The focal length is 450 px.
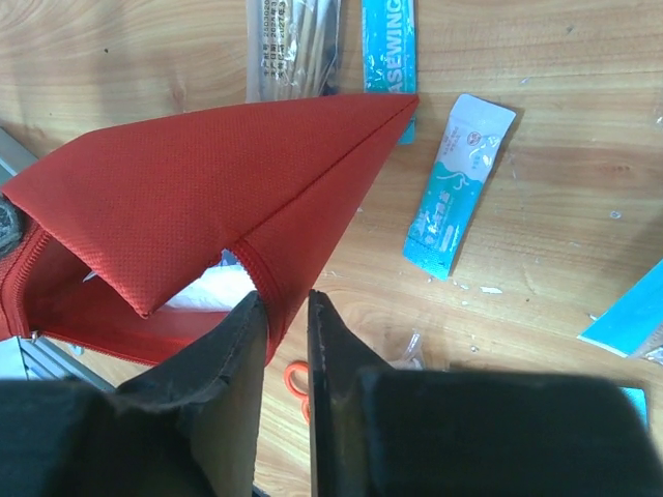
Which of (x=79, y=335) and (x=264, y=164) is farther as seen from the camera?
(x=79, y=335)

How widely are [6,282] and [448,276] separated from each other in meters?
0.183

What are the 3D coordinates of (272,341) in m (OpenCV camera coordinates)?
(-0.019, 0.029, 0.140)

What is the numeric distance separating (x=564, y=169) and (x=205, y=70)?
193 mm

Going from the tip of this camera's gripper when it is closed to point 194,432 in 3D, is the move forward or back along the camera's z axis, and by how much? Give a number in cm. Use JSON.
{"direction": "back", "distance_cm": 9.5}

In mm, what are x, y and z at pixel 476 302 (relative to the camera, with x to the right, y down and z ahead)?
(62, 24, 198)

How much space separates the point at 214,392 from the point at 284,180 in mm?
85

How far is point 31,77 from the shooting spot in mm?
372

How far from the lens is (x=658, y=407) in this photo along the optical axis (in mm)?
170

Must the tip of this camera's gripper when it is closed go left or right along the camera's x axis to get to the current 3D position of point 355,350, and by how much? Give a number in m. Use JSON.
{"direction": "right", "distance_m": 0.022}

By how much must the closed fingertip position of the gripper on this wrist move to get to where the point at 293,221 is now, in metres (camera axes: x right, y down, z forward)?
(0.005, -0.026, -0.011)

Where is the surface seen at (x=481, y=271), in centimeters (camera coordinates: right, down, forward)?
(6.3, 1.0, 19.3)

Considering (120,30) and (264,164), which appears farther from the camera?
(120,30)

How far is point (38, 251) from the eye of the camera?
160mm

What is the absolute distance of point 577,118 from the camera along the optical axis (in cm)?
15.8

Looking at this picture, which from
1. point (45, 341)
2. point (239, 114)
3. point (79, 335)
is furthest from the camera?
point (45, 341)

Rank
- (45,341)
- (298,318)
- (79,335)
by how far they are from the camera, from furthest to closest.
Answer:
(45,341) → (298,318) → (79,335)

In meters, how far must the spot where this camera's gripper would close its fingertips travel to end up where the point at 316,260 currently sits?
0.017

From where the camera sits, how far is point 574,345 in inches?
7.09

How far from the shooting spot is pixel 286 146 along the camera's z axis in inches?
5.72

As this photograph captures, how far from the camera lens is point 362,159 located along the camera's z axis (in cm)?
15.8

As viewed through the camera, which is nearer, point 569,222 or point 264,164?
point 264,164

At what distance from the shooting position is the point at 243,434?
92 mm

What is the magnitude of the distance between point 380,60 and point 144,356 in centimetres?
15.8

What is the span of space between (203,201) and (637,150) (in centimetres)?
14.1

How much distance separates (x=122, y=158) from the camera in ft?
0.450

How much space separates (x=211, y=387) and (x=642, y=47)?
0.161 meters
